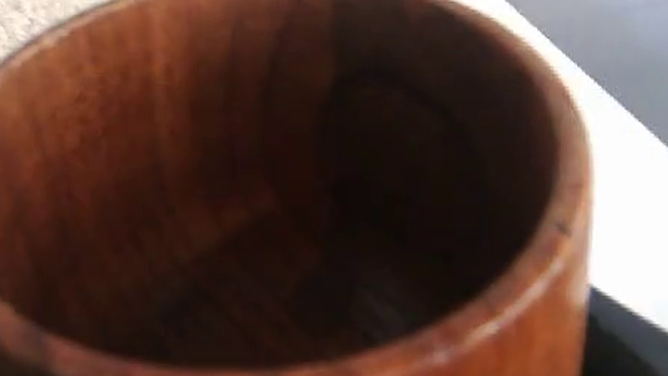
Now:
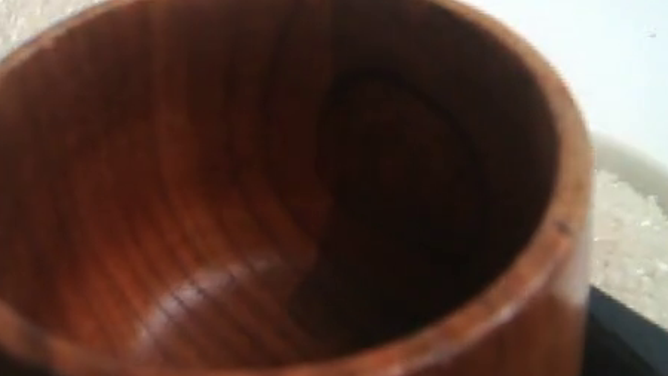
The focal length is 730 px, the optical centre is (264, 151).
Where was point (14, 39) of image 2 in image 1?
out of view
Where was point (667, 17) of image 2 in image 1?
hidden
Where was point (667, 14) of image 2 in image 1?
hidden
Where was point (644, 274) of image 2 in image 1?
hidden
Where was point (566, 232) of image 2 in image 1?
on the gripper
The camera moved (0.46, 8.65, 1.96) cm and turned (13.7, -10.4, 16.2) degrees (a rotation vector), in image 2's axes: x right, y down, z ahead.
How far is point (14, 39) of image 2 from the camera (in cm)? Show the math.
Same point in image 1: out of view, so can't triangulate
Estimated depth ≈ 32.3 cm
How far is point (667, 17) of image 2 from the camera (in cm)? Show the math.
Same point in image 1: hidden, so can't triangulate
Estimated depth ≈ 44.1 cm
